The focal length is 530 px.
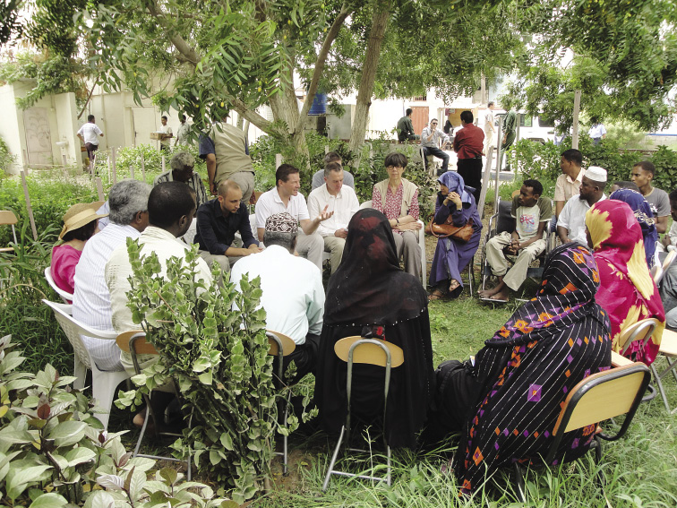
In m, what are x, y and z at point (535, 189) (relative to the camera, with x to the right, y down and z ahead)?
(2.16, -0.71, 5.85)

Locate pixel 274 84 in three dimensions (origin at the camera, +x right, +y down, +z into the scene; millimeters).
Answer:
(-503, -1330, 4195)

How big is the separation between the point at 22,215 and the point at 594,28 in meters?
6.91

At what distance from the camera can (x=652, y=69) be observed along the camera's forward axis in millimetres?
6402

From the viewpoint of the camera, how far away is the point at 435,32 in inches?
277

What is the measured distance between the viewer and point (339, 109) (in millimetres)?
14977

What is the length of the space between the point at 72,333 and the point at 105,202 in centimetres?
199

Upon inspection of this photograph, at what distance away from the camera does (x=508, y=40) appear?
7461 millimetres

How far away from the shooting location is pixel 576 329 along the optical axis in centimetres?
254

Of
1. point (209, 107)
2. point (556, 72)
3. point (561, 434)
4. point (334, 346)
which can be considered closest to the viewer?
point (561, 434)

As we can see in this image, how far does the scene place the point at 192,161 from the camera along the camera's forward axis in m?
5.53

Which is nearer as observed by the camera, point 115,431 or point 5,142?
point 115,431

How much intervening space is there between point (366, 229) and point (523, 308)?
90 centimetres

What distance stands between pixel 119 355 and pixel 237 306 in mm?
1069

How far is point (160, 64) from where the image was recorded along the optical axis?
9.34 metres

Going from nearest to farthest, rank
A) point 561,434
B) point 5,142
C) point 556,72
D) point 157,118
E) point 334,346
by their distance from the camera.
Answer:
point 561,434 → point 334,346 → point 556,72 → point 5,142 → point 157,118

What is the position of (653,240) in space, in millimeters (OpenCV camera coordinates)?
(2813, -120, 4770)

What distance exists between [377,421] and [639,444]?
1.50 meters

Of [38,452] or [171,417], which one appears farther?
[171,417]

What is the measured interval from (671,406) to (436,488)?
212 cm

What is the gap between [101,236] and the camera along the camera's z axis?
3291 mm

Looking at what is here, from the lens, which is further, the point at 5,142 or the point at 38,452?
the point at 5,142

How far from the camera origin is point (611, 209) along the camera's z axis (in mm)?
3465
